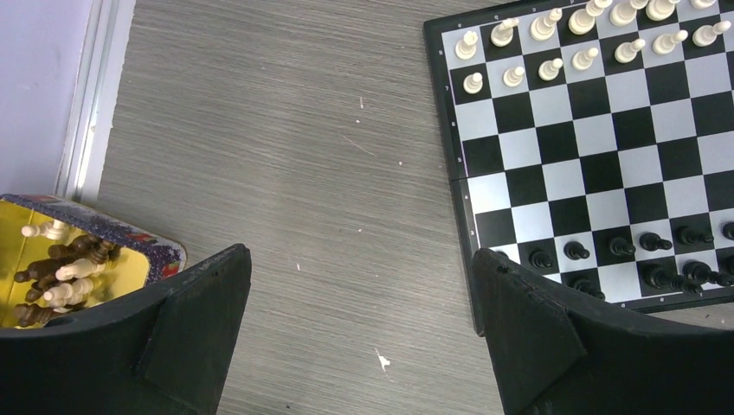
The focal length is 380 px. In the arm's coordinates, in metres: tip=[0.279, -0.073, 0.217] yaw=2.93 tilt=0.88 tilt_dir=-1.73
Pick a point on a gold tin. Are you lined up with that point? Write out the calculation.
Gold tin: at (147, 242)
Spot straight below the gripper: (378, 230)
Error right in the picture: about -0.210 m
Error up in the picture: about -0.010 m
Picture right, in the arm's axes = (cos(yaw), sin(yaw)) = (cos(2.93), sin(2.93)) = (-0.978, 0.210)
Picture up, in the arm's axes = (-sin(yaw), cos(yaw)) = (-0.210, -0.978)
Move = error right * picture right + error up * picture up = -0.210 * (-0.978, 0.210) + (-0.010) * (-0.210, -0.978) = (0.207, -0.034) m
Goal = tip + move = (0.279, -0.073) + (0.207, -0.034) = (0.486, -0.107) m
Distance to move = sqrt(0.207^2 + (-0.034)^2) = 0.210 m
Lined up (within 0.02 m)? 0.210 >= 0.02, so no
